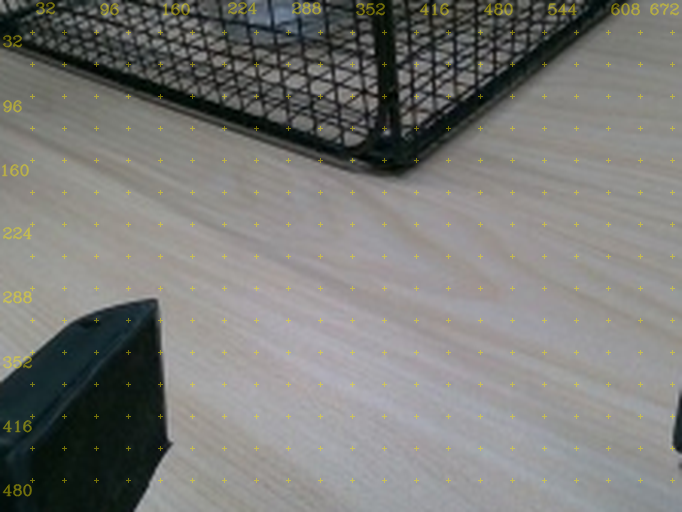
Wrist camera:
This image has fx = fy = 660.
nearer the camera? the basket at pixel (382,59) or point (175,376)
point (175,376)
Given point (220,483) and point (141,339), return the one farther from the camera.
point (220,483)
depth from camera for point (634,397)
0.153 m
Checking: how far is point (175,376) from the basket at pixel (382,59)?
0.118 m
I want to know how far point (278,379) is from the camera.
0.173 m
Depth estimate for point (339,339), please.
0.181 m
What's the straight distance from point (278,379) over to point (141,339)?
0.097 m
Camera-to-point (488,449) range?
0.148 m
